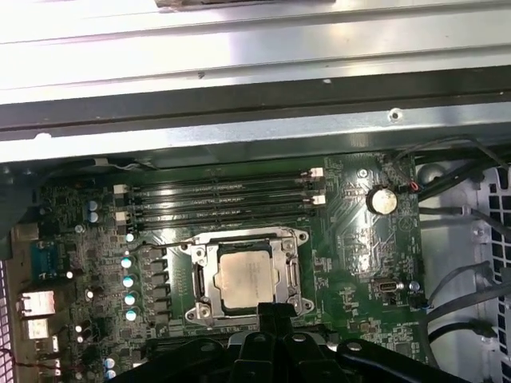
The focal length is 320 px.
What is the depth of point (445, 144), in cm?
26.3
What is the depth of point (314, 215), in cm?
25.2
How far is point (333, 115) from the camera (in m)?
0.104
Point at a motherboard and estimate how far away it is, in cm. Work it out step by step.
Pixel: (152, 259)
Endpoints: (31, 281), (420, 254)
Size in the image = sqrt((420 - 31)**2 + (281 - 254)**2) = 390 px
True size ~ 30.9 cm
Distance from the camera = focal length * true size / size in the image = 320 * 30.9 / 390 = 25.4 cm
